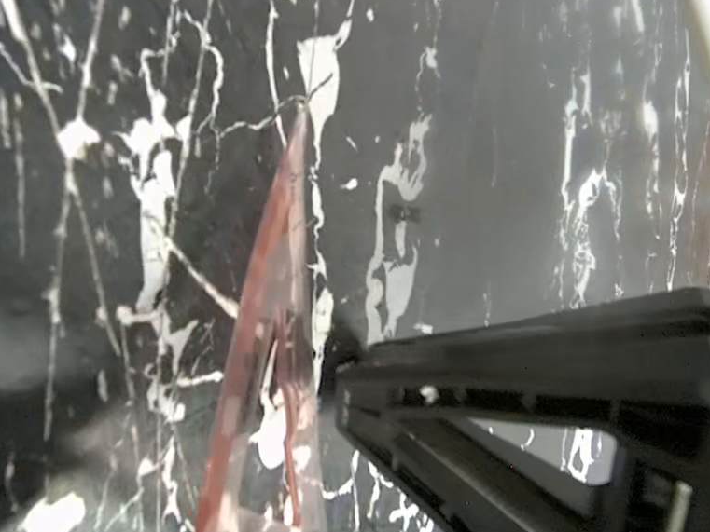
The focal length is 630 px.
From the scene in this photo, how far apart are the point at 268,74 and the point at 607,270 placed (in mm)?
225

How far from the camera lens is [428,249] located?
18.4 cm

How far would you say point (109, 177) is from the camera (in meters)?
0.102

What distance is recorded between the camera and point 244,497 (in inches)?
5.47

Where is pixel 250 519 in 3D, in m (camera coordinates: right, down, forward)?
(-0.024, 0.053, 0.141)

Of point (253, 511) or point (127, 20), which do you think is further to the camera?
point (253, 511)

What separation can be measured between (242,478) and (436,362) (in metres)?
0.048

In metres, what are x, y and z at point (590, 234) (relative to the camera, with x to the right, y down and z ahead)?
(0.098, -0.014, 0.283)

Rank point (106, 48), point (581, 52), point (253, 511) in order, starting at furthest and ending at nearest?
point (581, 52) > point (253, 511) > point (106, 48)

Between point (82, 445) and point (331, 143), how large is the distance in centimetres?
8.0

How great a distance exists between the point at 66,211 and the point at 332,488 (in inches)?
3.89

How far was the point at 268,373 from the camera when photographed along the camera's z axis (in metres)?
0.139

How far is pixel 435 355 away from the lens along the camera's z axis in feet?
0.458

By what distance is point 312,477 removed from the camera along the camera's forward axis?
0.155 metres

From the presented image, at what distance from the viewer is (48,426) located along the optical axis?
0.329 feet

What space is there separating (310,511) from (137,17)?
113 millimetres

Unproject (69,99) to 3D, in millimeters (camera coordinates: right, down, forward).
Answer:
(-46, -25, 94)

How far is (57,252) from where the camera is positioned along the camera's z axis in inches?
3.81

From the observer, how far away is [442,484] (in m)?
0.143

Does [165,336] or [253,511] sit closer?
[165,336]

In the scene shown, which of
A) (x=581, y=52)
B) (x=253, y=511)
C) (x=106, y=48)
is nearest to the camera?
(x=106, y=48)

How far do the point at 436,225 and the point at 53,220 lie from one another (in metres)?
0.115

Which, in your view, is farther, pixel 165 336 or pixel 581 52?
pixel 581 52
